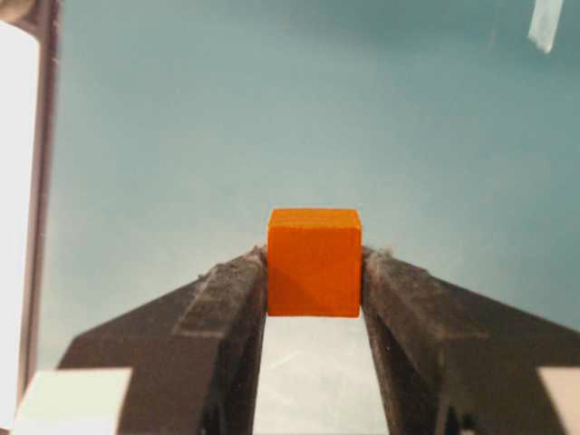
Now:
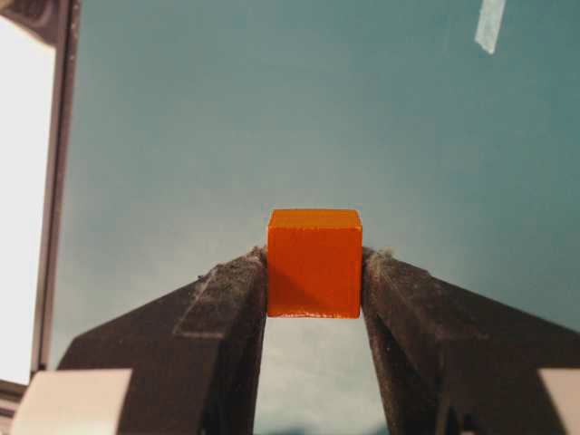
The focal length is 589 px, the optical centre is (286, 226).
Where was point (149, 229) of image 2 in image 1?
[143, 256]
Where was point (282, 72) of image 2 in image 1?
[297, 76]
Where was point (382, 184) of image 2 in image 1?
[414, 207]
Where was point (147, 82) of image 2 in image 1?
[141, 86]
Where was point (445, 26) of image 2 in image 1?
[492, 21]
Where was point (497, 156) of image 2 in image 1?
[553, 175]
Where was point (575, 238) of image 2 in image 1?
out of view
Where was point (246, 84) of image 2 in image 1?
[254, 90]
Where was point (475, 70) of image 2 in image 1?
[528, 73]
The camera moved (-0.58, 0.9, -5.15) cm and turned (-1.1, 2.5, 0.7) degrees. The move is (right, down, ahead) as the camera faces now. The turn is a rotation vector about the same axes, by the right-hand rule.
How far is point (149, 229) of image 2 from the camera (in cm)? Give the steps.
Match in image 1: (143, 256)
Lens distortion: small
Without the rotation = (143, 256) rotated by (1.1, -2.5, -0.7) degrees = (116, 247)
Shift in x = 116 − 149 = -33 px
Pixels from centre = 116 − 286 = -170 px
Depth = (focal length × move right − pixels from centre × move ahead) ÷ shift = (589 × (-0.58) − (-170) × (-5.15)) ÷ (-33) = (-341.62 − 875.5) ÷ (-33) = -1217.12 ÷ (-33) = 36.9 cm
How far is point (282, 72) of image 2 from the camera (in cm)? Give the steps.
Match in image 1: (297, 76)
Lens distortion: small
Without the rotation = (297, 76) rotated by (1.1, -2.5, -0.7) degrees = (269, 64)
Shift in x = 269 − 282 = -13 px
Pixels from centre = 269 − 286 = -17 px
Depth = (focal length × move right − pixels from centre × move ahead) ÷ shift = (589 × (-0.58) − (-17) × (-5.15)) ÷ (-13) = (-341.62 − 87.55) ÷ (-13) = -429.17 ÷ (-13) = 33.0 cm
